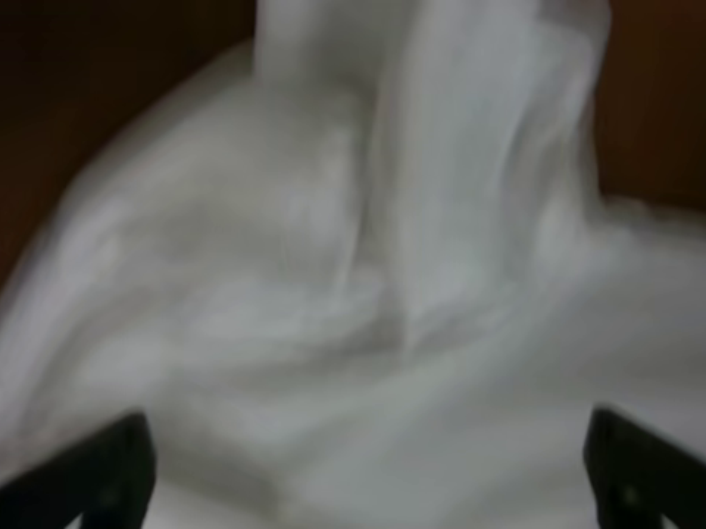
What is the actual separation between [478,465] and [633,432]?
14.1 centimetres

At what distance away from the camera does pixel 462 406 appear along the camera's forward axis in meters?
0.200

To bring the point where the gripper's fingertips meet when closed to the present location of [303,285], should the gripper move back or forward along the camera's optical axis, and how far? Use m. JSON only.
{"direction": "forward", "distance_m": 0.097}

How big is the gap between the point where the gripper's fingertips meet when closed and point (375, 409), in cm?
10.9

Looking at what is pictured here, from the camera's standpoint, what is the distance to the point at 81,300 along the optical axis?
7.63 inches

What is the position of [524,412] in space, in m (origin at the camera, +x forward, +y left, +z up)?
(0.200, -0.073, -0.063)

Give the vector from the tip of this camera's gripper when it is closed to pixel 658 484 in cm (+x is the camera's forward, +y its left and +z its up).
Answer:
(-2.6, -4.3, 0.1)

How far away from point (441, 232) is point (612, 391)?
102 millimetres

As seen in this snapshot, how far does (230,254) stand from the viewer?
190 millimetres

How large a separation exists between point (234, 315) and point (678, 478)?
0.160 m

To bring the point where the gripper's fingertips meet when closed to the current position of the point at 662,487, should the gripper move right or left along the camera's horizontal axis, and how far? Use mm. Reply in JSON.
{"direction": "right", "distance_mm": 43}

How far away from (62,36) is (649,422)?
0.923 ft

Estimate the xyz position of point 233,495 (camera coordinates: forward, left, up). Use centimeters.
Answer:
(20.8, 5.2, -10.0)

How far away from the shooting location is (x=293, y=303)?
0.193m

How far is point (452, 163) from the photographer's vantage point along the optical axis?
0.603 ft

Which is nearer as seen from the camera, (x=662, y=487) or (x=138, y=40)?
(x=662, y=487)

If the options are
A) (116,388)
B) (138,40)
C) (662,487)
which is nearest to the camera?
(662,487)

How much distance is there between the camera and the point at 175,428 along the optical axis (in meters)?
0.203

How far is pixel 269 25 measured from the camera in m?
0.176

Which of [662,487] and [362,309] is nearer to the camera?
[662,487]

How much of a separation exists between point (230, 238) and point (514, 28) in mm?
134

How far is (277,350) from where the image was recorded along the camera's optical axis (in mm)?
197

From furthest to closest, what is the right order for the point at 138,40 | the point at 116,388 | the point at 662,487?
the point at 116,388, the point at 138,40, the point at 662,487

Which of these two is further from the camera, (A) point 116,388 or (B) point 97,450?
(A) point 116,388

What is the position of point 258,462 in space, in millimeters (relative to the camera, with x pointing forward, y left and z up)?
(205, 40, -84)

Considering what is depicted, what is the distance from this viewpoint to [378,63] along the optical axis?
0.178m

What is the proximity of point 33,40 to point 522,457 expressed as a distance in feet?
0.834
